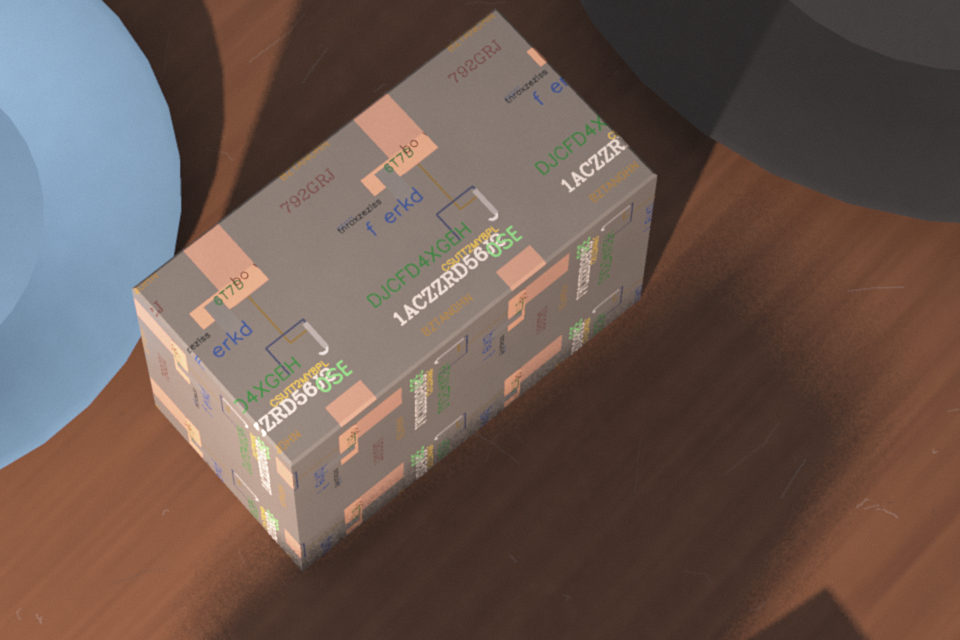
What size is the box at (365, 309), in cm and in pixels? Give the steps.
Actual span: about 14.3 cm
Edge pixels: (194, 448), (602, 118)
Span in pixels = sqrt((602 - 194)^2 + (448 - 118)^2) = 525 px
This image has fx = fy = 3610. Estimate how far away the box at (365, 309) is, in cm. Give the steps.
Depth = focal length * actual span / span in pixels = 3610 * 14.3 / 525 = 98.3 cm
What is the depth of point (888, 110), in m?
0.997
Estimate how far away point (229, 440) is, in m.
0.920
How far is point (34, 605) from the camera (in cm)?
95.2
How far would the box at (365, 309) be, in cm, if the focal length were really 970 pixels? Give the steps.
Depth = focal length * actual span / span in pixels = 970 * 14.3 / 525 = 26.4 cm
